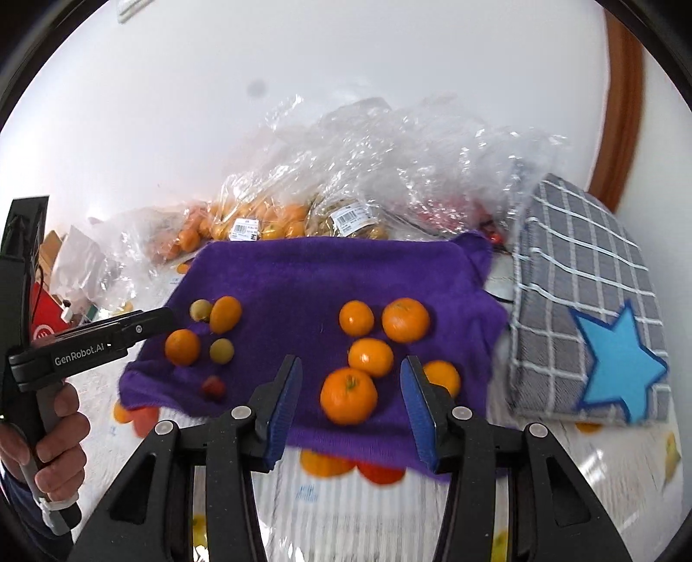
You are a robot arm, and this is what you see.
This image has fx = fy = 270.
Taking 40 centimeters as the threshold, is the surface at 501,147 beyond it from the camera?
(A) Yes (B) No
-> B
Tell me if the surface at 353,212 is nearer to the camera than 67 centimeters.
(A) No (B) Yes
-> B
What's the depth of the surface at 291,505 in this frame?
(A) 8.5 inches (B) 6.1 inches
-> B
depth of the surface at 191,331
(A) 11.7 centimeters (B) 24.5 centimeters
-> B
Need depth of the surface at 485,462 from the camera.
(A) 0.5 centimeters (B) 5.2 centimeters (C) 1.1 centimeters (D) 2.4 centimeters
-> B
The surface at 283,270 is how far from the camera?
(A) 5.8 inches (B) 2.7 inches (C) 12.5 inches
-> C
